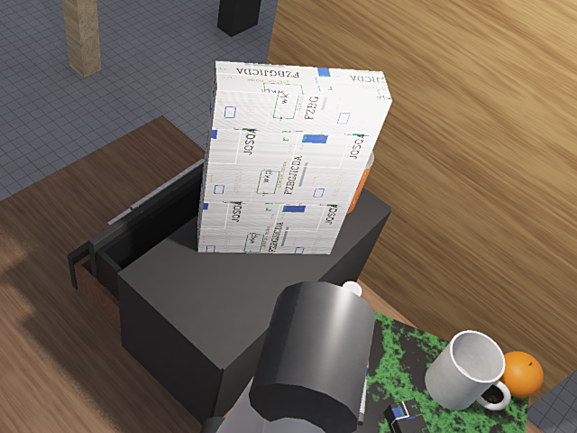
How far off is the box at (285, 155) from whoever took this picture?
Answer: Its depth is about 730mm.
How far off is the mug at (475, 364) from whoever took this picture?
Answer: Its depth is about 1039mm.
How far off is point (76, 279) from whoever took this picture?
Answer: Its depth is about 995mm.
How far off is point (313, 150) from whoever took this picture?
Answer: Its depth is about 728mm.
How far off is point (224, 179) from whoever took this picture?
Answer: Its depth is about 750mm.
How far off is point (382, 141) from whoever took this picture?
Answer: Its depth is about 1423mm.
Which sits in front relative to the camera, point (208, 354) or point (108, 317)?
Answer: Point (208, 354) is nearer.
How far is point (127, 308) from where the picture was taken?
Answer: About 868mm.
